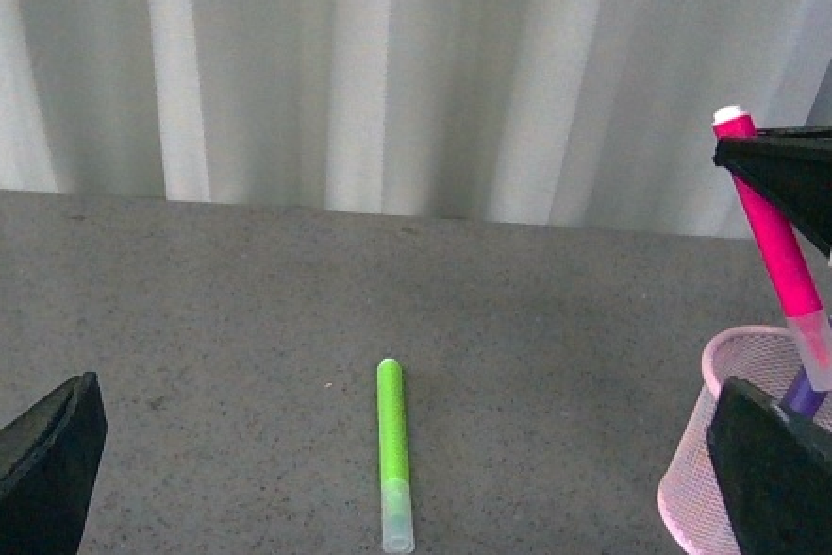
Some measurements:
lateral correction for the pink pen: right
